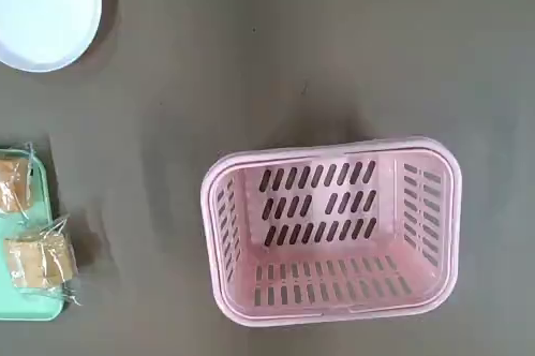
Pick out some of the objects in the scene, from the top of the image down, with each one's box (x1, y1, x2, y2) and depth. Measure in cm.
1. pink plastic basket: [202, 138, 461, 326]; 60.3 cm
2. wrapped bread: [4, 232, 75, 290]; 57.0 cm

